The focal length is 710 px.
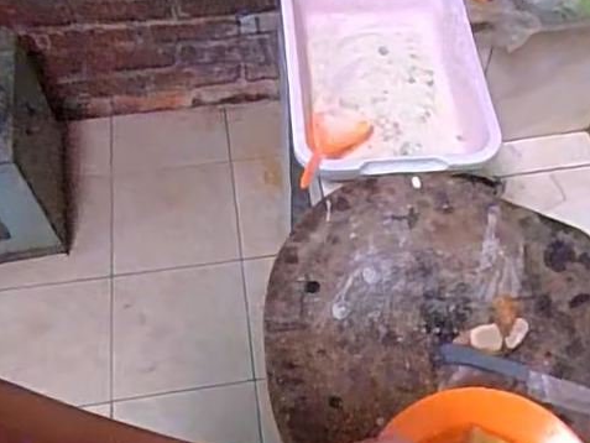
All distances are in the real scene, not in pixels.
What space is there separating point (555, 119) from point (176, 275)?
2.995ft

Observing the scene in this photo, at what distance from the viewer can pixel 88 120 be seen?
181.4 cm

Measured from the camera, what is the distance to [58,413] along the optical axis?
1.504ft

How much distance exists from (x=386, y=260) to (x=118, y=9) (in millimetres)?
1203

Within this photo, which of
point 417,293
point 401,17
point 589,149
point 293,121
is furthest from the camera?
point 589,149

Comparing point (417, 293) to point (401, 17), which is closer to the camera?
point (417, 293)

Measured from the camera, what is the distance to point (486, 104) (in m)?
0.884

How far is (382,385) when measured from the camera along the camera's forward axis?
2.195 ft

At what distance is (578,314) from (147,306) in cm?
113.2

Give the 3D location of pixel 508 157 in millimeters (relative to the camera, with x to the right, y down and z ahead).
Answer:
(376, -112, 1222)

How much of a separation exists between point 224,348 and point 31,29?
2.802 feet

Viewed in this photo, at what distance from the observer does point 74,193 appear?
1762mm

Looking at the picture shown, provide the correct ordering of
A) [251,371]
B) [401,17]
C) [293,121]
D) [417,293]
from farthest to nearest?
[251,371]
[401,17]
[293,121]
[417,293]

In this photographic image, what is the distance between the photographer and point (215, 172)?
1856mm

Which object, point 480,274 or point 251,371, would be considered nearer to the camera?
point 480,274

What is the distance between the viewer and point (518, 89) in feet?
3.693

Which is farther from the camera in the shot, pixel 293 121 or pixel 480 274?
pixel 293 121

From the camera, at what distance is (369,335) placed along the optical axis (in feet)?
2.275

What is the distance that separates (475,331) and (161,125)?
1.367m

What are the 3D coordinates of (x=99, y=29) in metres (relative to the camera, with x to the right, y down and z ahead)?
(-0.457, -0.456, 1.721)

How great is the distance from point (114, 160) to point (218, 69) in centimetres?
34.6

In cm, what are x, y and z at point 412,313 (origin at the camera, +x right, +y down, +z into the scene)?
(11.8, 9.1, 70.3)

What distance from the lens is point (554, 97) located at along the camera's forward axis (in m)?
1.146
